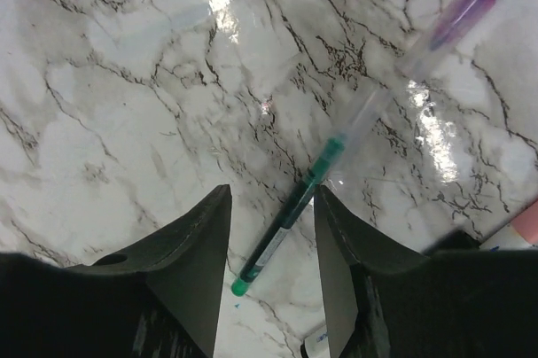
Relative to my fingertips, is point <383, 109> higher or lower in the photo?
Higher.
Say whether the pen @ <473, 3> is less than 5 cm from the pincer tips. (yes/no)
No.
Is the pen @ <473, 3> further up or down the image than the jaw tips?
Up.
